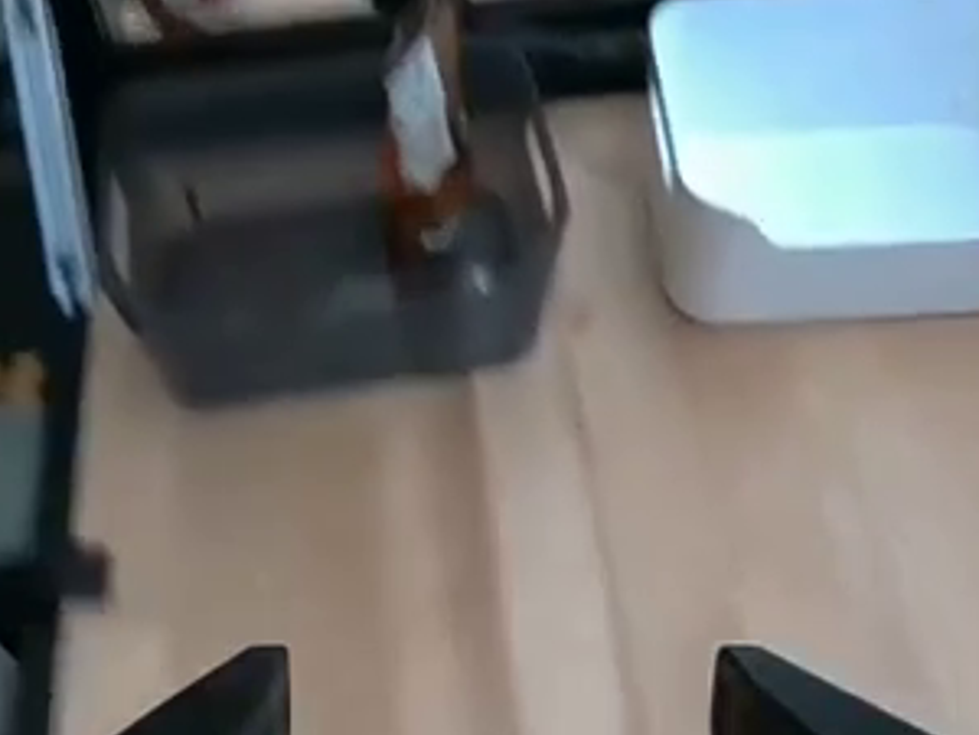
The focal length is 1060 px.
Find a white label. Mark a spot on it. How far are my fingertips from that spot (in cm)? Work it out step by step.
Where the fingertips would meet: pixel (500, 681), depth ≈ 10.9 cm
White label: pixel (429, 155), depth ≈ 46.2 cm
Forward = object depth − fingertip depth = 46.2 − 10.9 = 35.3 cm
Right of the fingertips ≈ 0.3 cm
Down from the fingertips ≈ -17.0 cm
Straight-line distance = √(forward² + right² + down²) = √(35.3² + 0.3² + (-17.0)²) = 39.2 cm
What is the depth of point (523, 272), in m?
0.454
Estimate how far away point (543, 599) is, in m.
0.435
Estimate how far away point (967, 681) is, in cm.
40.5
